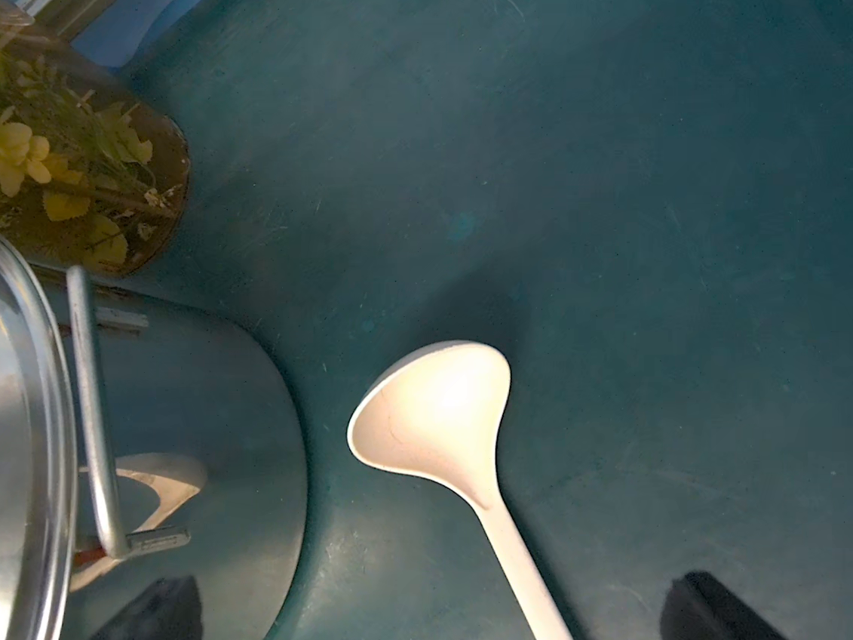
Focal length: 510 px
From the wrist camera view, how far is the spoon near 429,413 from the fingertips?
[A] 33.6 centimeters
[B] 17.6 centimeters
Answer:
[B] 17.6 centimeters
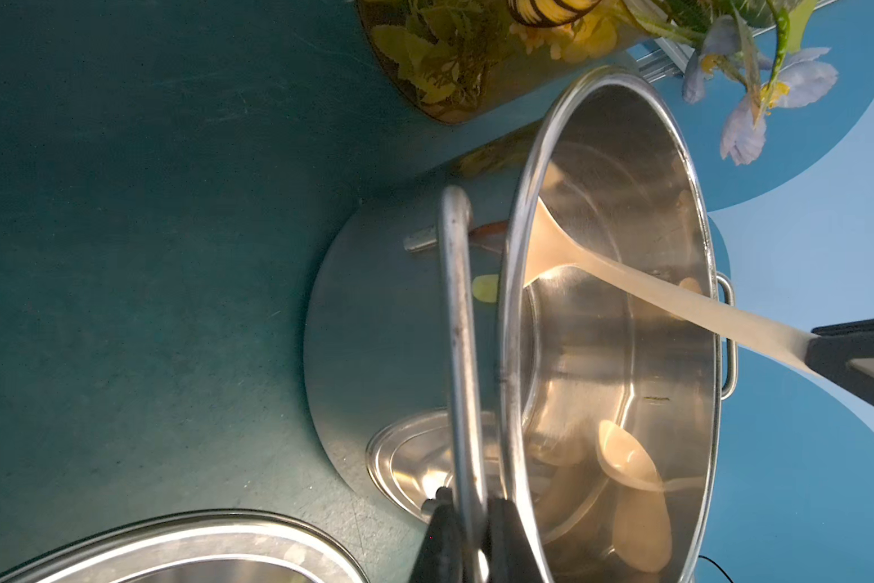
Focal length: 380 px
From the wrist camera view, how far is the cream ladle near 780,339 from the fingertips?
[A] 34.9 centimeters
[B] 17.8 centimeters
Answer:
[B] 17.8 centimeters
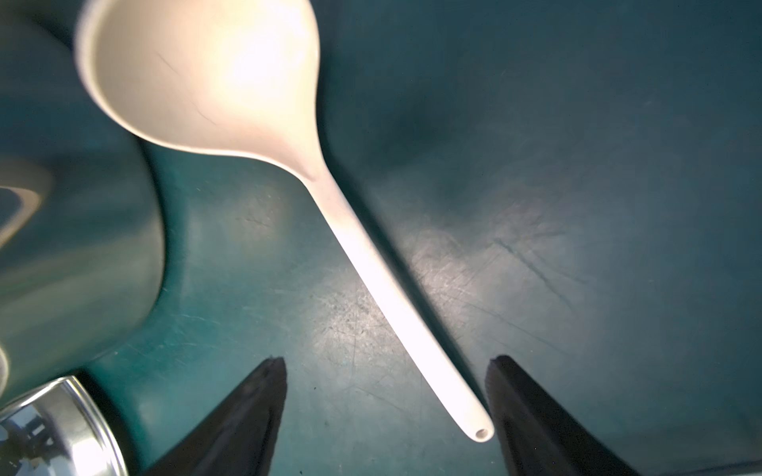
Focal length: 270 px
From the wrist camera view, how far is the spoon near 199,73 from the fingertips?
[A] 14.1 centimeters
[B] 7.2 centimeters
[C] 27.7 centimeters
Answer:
[A] 14.1 centimeters
